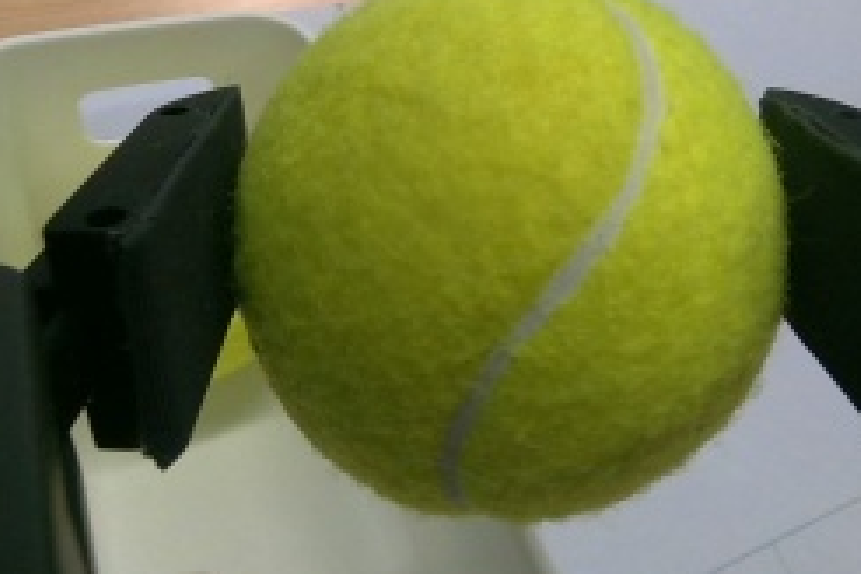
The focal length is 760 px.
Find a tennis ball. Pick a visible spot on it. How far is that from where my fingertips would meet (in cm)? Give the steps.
Where the fingertips would meet: at (484, 174), depth: about 10.8 cm
Tennis ball: at (509, 218), depth: about 7.5 cm
Ahead = object depth - fingertip depth = 7.5 - 10.8 = -3.3 cm
Right of the fingertips: about 0.1 cm
Down from the fingertips: about 0.6 cm
Distance = sqrt(ahead^2 + right^2 + down^2) = sqrt((-3.3)^2 + 0.1^2 + 0.6^2) = 3.4 cm
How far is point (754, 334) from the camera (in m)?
0.08
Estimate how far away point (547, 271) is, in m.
0.07
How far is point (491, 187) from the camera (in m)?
0.07
